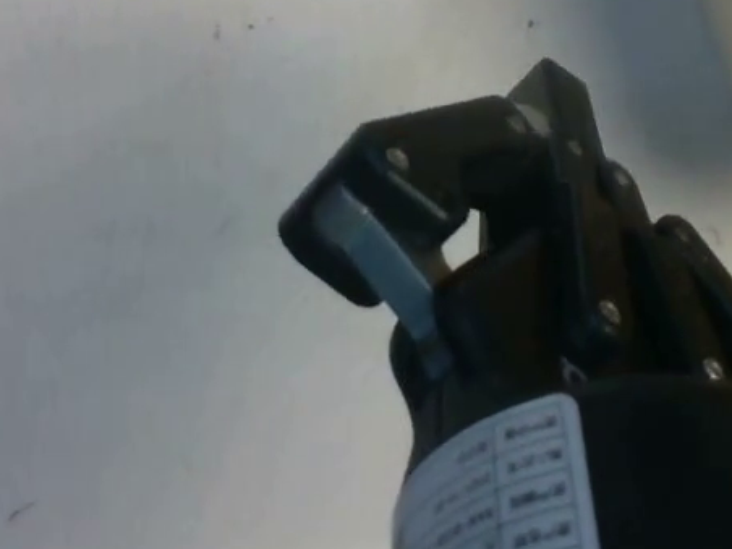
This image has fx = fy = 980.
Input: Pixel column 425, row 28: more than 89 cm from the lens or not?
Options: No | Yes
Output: No
